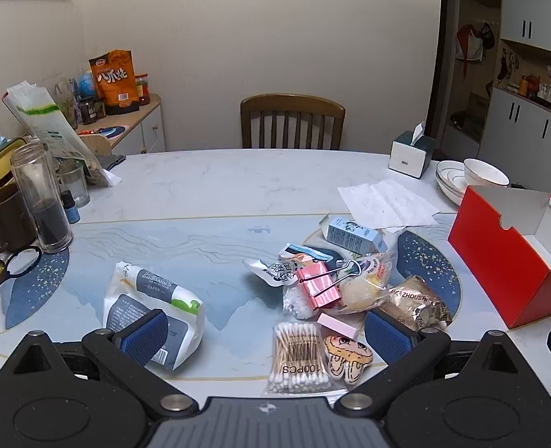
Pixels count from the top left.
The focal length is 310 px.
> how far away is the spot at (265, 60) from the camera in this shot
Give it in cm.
119.2 cm
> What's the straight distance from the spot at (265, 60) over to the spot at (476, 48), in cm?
252.8 cm
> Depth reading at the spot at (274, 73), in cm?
122.8 cm
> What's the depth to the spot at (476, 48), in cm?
220.3 cm
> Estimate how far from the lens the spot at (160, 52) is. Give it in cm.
111.2 cm
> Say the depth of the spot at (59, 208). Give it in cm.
40.6 cm
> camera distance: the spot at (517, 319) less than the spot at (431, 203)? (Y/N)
Y
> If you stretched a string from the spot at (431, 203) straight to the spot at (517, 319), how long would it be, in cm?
33.0 cm
